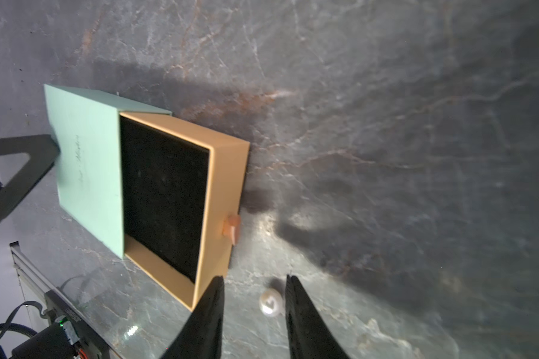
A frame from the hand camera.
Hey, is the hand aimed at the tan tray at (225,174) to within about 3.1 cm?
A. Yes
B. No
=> B
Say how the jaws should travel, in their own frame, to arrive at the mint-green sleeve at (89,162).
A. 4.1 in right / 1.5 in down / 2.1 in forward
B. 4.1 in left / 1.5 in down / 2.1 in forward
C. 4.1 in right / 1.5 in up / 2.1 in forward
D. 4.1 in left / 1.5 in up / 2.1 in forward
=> D
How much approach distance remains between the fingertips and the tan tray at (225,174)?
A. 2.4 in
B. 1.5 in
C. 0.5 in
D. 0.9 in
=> D
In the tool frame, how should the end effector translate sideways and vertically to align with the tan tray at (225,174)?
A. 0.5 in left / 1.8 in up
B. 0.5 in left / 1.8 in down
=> A
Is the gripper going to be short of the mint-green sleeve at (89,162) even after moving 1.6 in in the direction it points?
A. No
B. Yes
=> B
